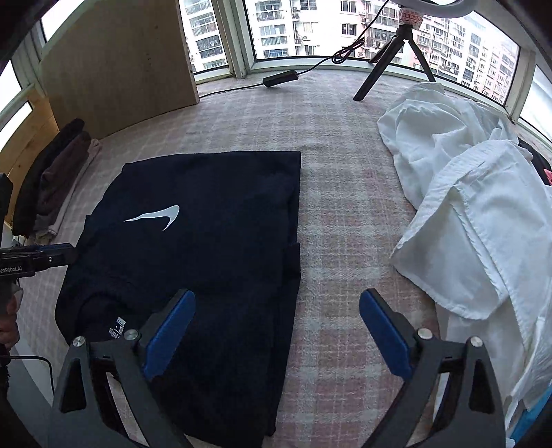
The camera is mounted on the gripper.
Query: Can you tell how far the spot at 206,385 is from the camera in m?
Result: about 0.113 m
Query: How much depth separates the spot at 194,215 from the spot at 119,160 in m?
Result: about 0.125 m
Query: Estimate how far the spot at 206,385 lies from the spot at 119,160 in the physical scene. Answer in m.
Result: about 0.395 m
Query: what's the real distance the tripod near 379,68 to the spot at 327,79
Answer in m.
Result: about 0.136 m
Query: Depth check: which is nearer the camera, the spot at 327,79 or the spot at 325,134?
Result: the spot at 325,134
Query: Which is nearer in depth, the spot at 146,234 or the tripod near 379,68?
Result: the spot at 146,234
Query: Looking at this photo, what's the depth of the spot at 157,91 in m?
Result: about 0.328 m
